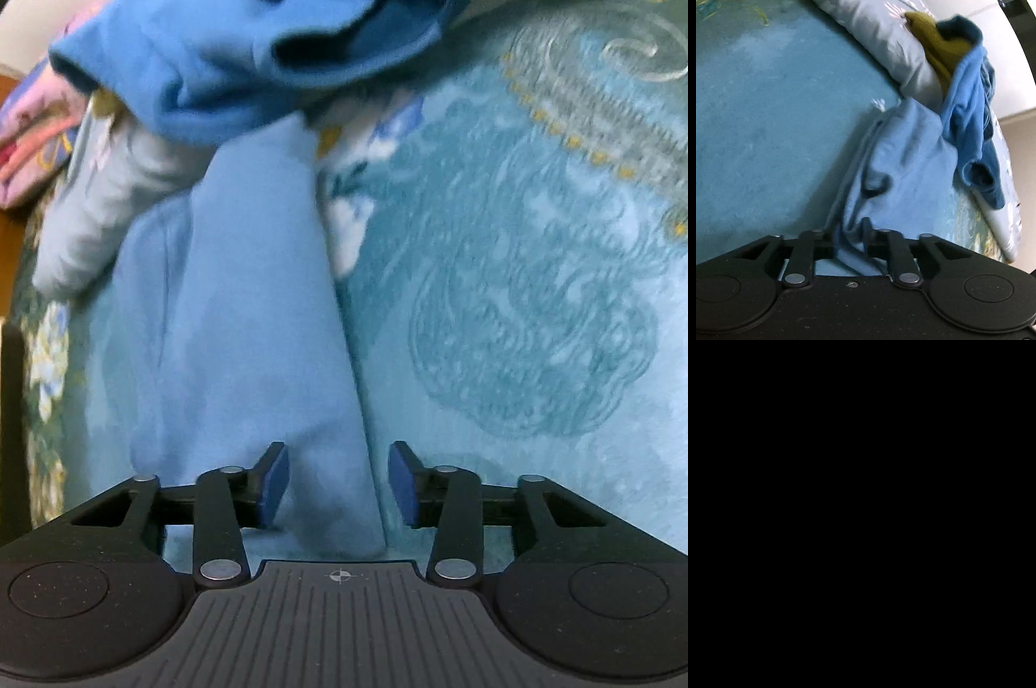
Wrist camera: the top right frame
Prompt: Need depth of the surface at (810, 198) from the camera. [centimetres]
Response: 18.5

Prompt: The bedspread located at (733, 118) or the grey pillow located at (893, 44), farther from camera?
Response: grey pillow

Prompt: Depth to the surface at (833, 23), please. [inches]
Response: 10.7

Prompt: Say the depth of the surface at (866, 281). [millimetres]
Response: 59

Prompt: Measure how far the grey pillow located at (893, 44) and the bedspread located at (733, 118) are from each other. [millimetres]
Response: 268

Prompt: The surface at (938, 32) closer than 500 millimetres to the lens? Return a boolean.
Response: True

